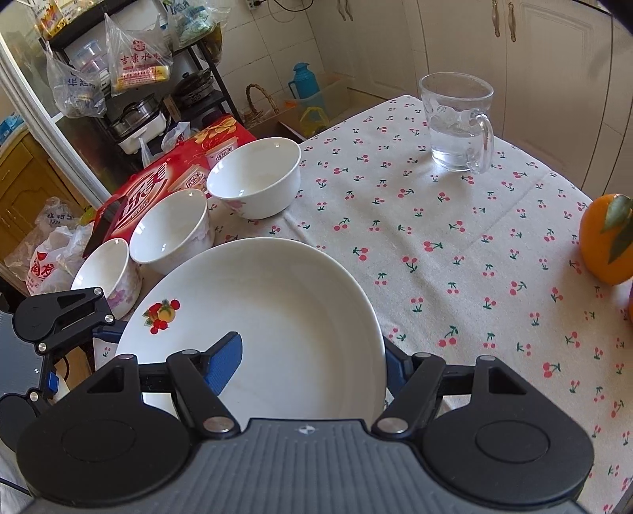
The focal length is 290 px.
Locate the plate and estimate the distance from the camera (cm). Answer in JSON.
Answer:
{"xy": [257, 328], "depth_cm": 16.2}

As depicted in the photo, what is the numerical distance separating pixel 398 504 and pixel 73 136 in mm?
1488

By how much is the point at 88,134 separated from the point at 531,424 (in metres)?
1.561

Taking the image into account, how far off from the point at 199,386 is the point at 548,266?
0.281 m

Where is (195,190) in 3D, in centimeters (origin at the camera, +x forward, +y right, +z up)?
(31.6, -12.8, 9.4)

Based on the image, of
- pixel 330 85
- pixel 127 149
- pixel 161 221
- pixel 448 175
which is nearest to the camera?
pixel 448 175

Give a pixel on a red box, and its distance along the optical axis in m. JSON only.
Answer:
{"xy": [158, 190], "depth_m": 0.528}

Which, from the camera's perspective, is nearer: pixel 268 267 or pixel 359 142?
pixel 268 267

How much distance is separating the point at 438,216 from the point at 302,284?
7.13 inches

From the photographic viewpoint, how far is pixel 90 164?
98.3 cm

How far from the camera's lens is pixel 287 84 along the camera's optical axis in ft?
5.018

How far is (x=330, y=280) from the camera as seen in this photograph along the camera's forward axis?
145 millimetres

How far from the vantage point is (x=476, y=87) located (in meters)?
0.230

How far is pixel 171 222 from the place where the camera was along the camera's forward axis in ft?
1.097

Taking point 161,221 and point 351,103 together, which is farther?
point 351,103

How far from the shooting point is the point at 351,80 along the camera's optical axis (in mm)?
1442

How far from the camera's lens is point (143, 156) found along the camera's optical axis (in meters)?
1.017

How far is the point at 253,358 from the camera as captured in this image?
0.156 meters

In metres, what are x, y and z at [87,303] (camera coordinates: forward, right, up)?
(0.184, -0.171, -0.025)
